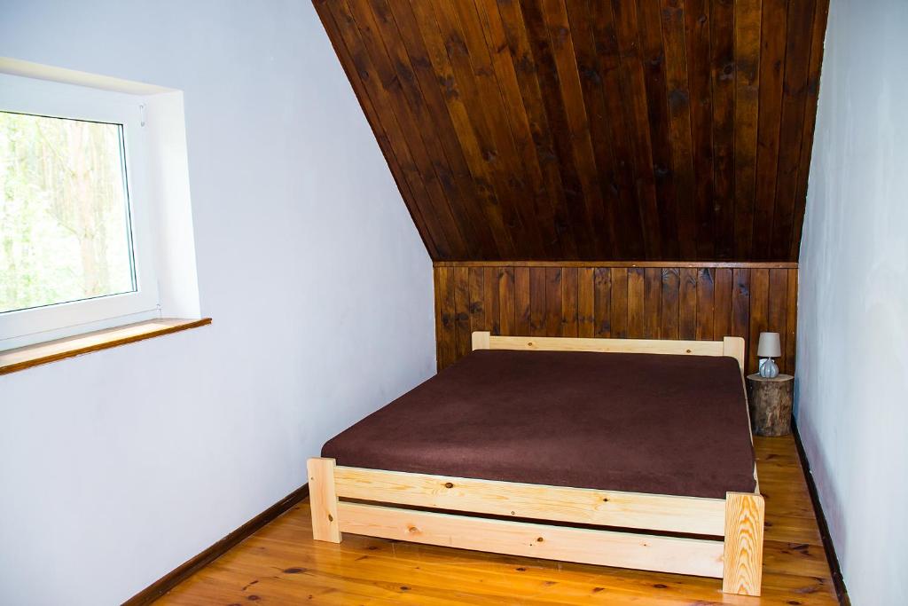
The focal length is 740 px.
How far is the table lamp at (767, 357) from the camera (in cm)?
389.5
